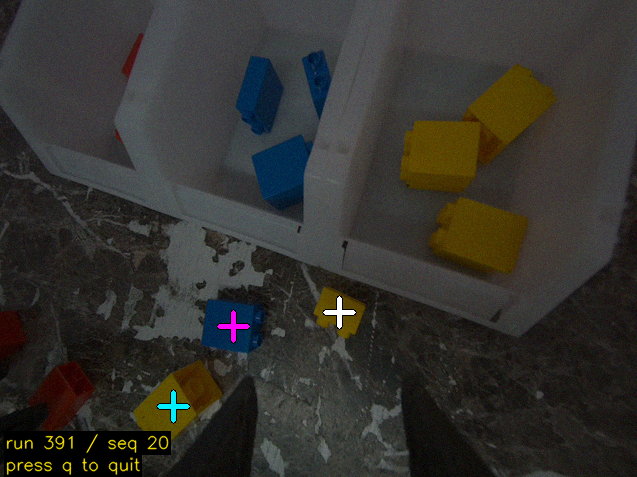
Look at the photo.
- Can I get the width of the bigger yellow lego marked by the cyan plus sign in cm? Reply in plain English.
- The width across the bigger yellow lego marked by the cyan plus sign works out to 3.3 centimetres.
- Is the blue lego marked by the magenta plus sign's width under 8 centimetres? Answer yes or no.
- yes
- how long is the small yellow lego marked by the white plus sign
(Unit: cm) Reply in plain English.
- Lengthwise, the small yellow lego marked by the white plus sign comes in at around 3.1 centimetres.
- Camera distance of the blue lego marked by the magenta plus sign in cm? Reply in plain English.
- By my estimate, the blue lego marked by the magenta plus sign is 19.5 centimetres from the camera.
